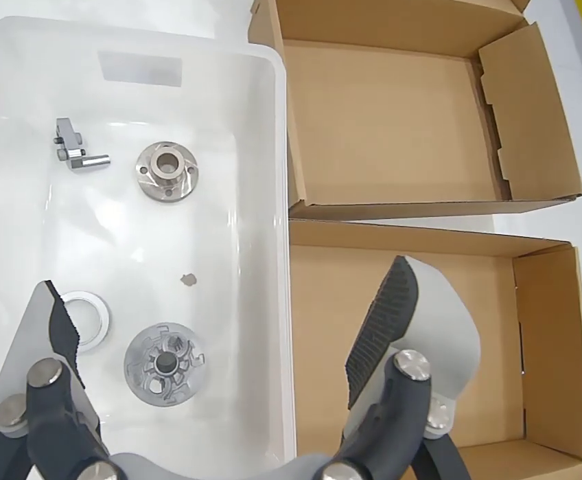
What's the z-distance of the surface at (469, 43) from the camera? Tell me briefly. About 43.1 cm.
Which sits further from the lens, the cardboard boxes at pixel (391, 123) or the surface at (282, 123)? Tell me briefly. Looks like the cardboard boxes at pixel (391, 123).
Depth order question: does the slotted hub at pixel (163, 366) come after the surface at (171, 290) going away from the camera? No
